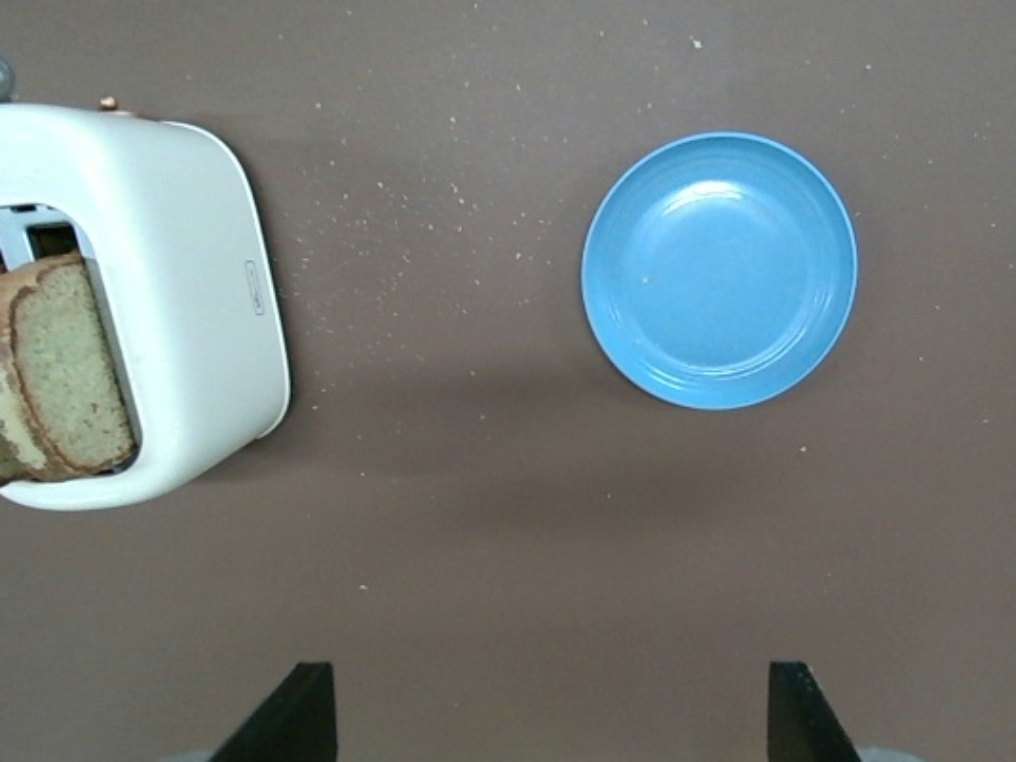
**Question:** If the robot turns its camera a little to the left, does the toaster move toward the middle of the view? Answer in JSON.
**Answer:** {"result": "yes"}

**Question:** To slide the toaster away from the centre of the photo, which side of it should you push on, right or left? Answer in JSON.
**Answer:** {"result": "right"}

